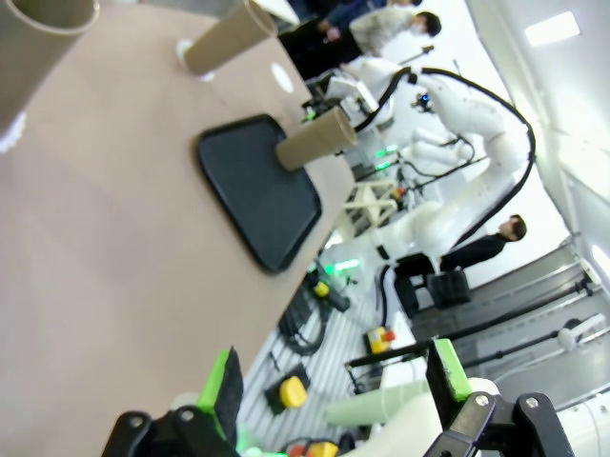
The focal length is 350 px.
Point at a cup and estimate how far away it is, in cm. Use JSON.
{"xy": [322, 137], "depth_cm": 68.0}
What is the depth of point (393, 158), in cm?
269.8
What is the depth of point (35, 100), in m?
0.28
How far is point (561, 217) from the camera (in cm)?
370.4
